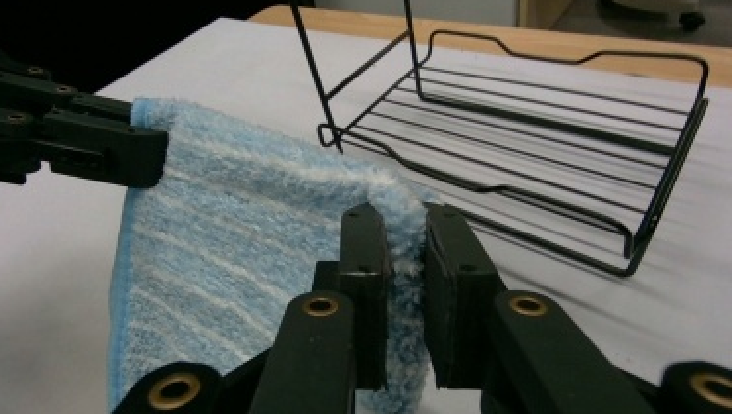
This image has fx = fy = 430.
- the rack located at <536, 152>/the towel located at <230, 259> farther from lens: The rack.
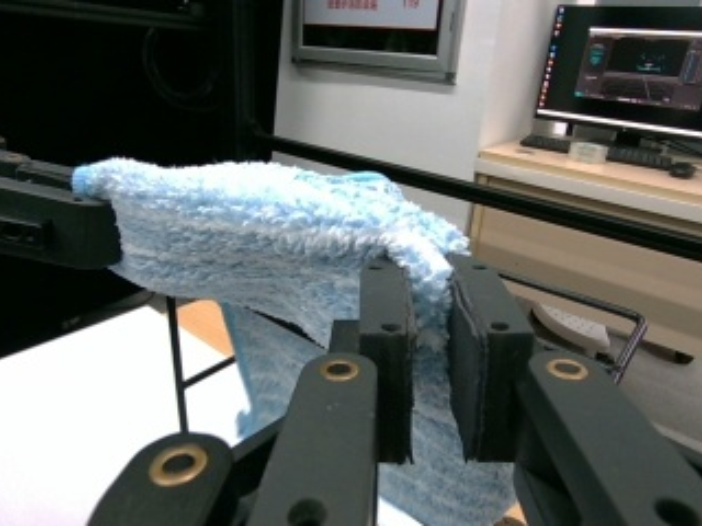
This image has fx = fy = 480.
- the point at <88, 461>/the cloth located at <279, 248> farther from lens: The point at <88, 461>.
